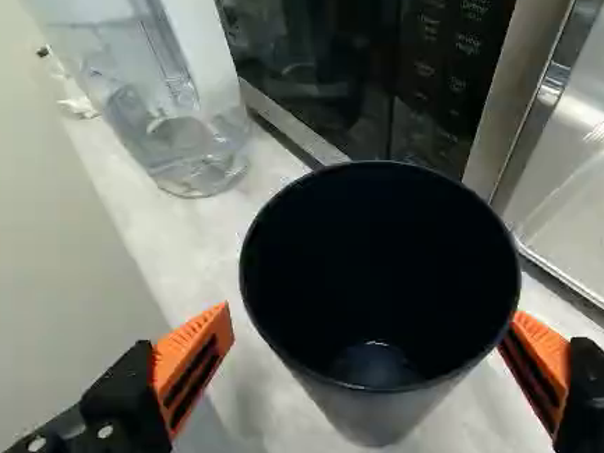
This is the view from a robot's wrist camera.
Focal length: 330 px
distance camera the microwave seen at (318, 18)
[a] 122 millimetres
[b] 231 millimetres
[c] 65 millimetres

[b] 231 millimetres

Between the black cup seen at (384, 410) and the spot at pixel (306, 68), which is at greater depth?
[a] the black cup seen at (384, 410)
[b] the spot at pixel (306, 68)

[b] the spot at pixel (306, 68)

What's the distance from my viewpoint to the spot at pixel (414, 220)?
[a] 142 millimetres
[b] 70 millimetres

[a] 142 millimetres

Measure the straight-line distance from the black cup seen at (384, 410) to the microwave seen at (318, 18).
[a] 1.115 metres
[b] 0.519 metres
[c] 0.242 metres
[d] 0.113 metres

[c] 0.242 metres

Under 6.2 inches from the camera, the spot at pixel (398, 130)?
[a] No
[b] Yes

[a] No

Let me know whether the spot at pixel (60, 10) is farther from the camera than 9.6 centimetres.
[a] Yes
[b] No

[a] Yes

